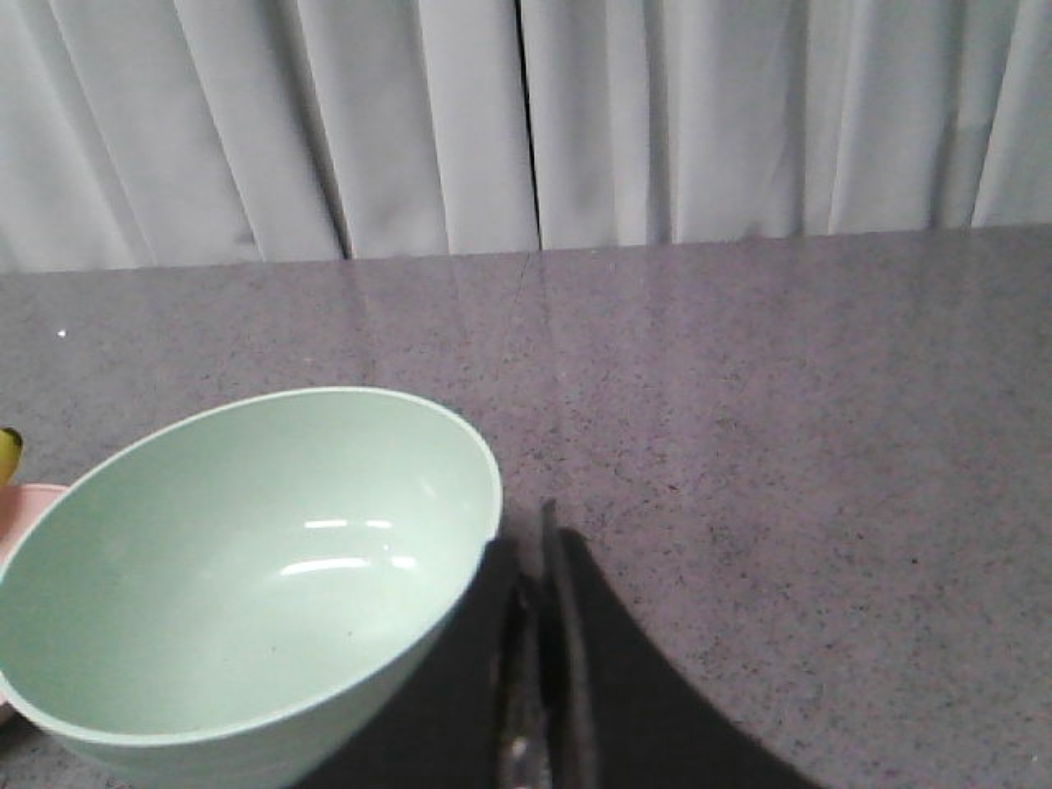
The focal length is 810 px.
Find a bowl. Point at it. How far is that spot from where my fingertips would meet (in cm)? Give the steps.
Where the fingertips would meet: pixel (542, 598), depth ≈ 11.7 cm
Bowl: pixel (227, 595), depth ≈ 40.0 cm
Ahead = object depth − fingertip depth = 40.0 − 11.7 = 28.3 cm
Right of the fingertips ≈ -14.7 cm
Down from the fingertips ≈ 7.6 cm
Total distance = √(ahead² + right² + down²) = √(28.3² + (-14.7)² + 7.6²) = 32.8 cm
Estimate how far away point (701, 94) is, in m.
0.683
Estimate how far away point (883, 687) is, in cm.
35.1
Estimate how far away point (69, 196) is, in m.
0.810
